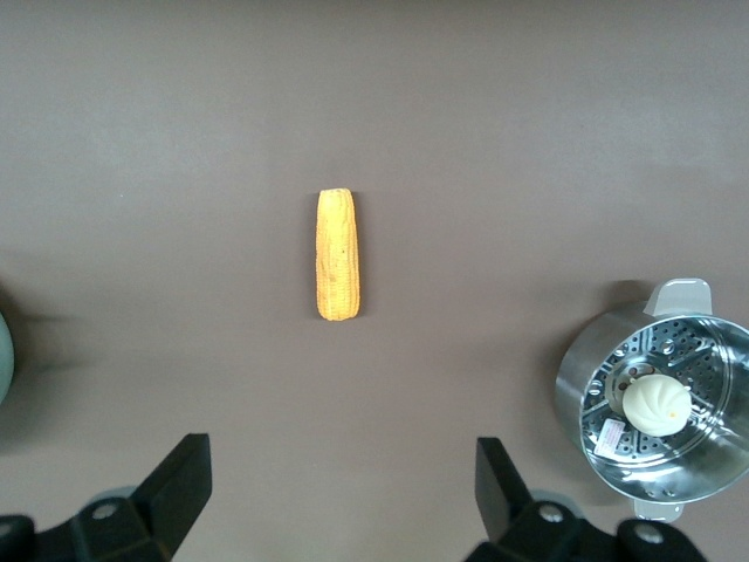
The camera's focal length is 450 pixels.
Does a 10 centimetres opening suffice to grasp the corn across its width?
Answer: Yes.
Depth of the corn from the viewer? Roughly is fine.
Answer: Approximately 52 centimetres.
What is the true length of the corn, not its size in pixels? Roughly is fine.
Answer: Approximately 15 centimetres.
